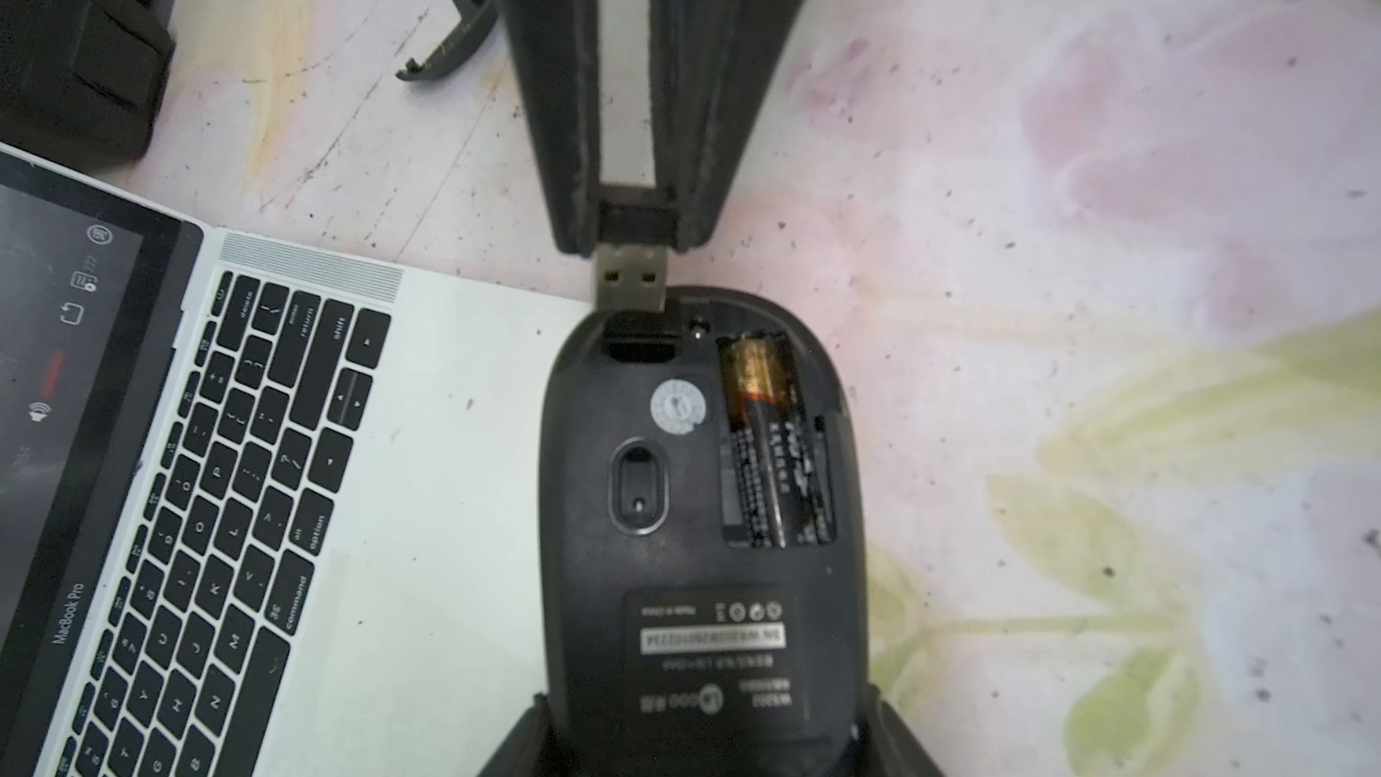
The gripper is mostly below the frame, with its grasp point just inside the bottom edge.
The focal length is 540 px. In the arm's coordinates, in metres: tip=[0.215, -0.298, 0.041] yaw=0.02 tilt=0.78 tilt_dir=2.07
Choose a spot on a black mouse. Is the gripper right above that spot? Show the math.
Black mouse: at (695, 627)
Where the gripper would land: (706, 734)
Error right in the picture ≈ 0.004 m
Error up in the picture ≈ 0.018 m
Picture right, in the arm's axes = (cos(yaw), sin(yaw)) = (cos(0.02), sin(0.02)) = (1.000, 0.020)
Picture up, in the arm's axes = (-sin(yaw), cos(yaw)) = (-0.020, 1.000)
Move = error right × picture right + error up × picture up = 0.004 × (1.000, 0.020) + 0.018 × (-0.020, 1.000) = (0.004, 0.018) m
Goal = tip + move = (0.215, -0.298) + (0.004, 0.018) = (0.219, -0.280) m
Distance to move = √(0.004² + 0.018²) = 0.018 m
Lined up (within 0.02 m)? 0.018 < 0.02, so yes
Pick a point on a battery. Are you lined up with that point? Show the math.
Battery: at (767, 443)
Where the gripper would land: (706, 734)
Error right in the picture ≈ 0.014 m
Error up in the picture ≈ 0.047 m
Picture right, in the arm's axes = (cos(yaw), sin(yaw)) = (cos(0.02), sin(0.02)) = (1.000, 0.020)
Picture up, in the arm's axes = (-sin(yaw), cos(yaw)) = (-0.020, 1.000)
Move = error right × picture right + error up × picture up = 0.014 × (1.000, 0.020) + 0.047 × (-0.020, 1.000) = (0.013, 0.047) m
Goal = tip + move = (0.215, -0.298) + (0.013, 0.047) = (0.228, -0.251) m
Distance to move = √(0.013² + 0.047²) = 0.049 m
Lined up (within 0.02 m)? 0.049 ≥ 0.02, so no
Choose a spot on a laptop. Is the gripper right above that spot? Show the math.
Laptop: at (444, 501)
Where the gripper would land: (706, 734)
Error right in the picture ≈ -0.086 m
Error up in the picture ≈ 0.042 m
Picture right, in the arm's axes = (cos(yaw), sin(yaw)) = (cos(0.02), sin(0.02)) = (1.000, 0.020)
Picture up, in the arm's axes = (-sin(yaw), cos(yaw)) = (-0.020, 1.000)
Move = error right × picture right + error up × picture up = -0.086 × (1.000, 0.020) + 0.042 × (-0.020, 1.000) = (-0.087, 0.040) m
Goal = tip + move = (0.215, -0.298) + (-0.087, 0.040) = (0.128, -0.258) m
Distance to move = √((-0.087)² + 0.040²) = 0.096 m
Lined up (within 0.02 m)? 0.096 ≥ 0.02, so no
